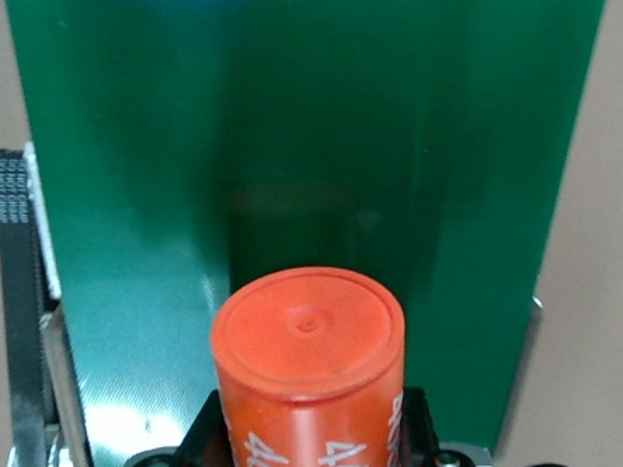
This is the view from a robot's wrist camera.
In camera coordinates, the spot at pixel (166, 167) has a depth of 14.9 cm.
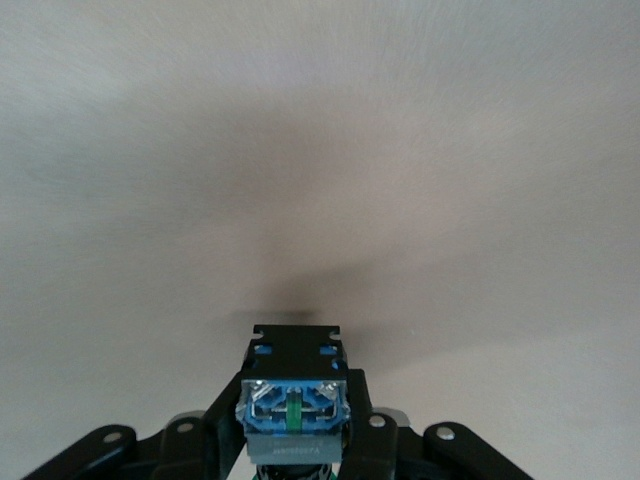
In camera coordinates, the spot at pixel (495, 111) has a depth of 12.9 cm.
